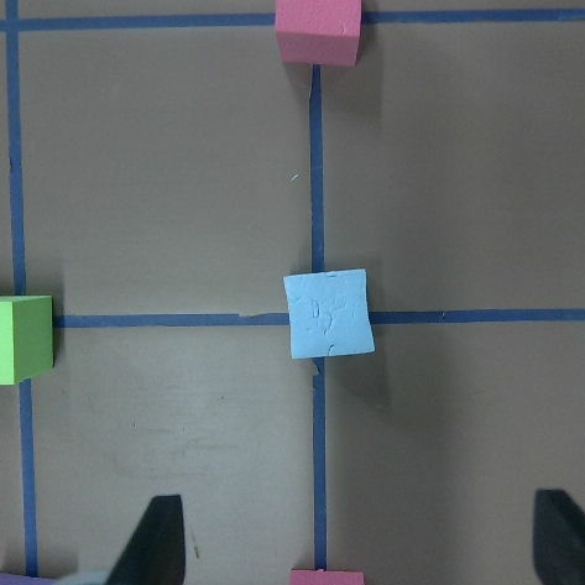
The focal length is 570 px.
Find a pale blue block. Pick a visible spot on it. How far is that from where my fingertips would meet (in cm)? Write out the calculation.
Where the fingertips would meet: at (354, 504), depth ≈ 16.0 cm
Pale blue block: at (327, 302), depth ≈ 40.4 cm
Forward = object depth - fingertip depth = 40.4 - 16.0 = 24.4 cm
Right of the fingertips ≈ 0.0 cm
Down from the fingertips ≈ -5.5 cm
Total distance = sqrt(forward^2 + right^2 + down^2) = sqrt(24.4^2 + 0.0^2 + (-5.5)^2) = 25.0 cm
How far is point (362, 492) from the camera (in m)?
0.47
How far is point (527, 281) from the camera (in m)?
0.46
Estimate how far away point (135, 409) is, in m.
0.47
